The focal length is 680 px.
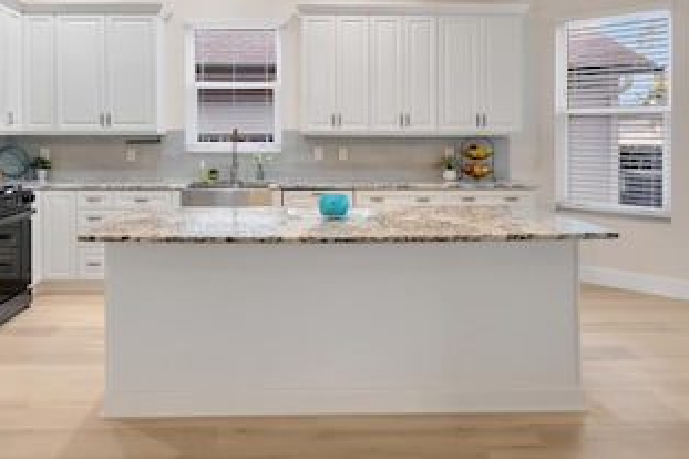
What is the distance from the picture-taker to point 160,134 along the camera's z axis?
5.82 m

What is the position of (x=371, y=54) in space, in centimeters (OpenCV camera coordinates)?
(22, -152, 573)

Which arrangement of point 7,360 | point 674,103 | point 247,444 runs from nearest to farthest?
point 247,444 → point 7,360 → point 674,103

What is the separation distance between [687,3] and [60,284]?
5.46 metres

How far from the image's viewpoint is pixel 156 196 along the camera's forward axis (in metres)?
5.54

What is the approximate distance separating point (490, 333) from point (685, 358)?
1571 millimetres

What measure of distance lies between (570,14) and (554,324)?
350 cm

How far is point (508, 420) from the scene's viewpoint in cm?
326

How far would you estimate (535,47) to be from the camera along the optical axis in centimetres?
605

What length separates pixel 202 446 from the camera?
294 cm

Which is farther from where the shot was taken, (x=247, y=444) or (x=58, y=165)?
(x=58, y=165)

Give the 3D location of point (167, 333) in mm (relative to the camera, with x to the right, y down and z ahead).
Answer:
(-827, 468, 3183)

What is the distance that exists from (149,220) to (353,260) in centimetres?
102

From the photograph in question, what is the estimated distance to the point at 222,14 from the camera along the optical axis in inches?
231

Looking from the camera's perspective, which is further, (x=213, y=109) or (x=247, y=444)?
(x=213, y=109)

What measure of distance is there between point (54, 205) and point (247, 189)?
161cm

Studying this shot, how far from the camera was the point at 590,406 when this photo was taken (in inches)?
136

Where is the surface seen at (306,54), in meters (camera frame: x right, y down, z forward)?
(-0.33, -1.52, 5.69)

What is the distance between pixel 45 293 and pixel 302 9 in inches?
126

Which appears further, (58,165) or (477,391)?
(58,165)

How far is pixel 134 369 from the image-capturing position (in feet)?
10.5

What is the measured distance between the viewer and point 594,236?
10.1 feet

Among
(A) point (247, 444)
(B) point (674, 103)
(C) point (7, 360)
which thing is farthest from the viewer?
(B) point (674, 103)
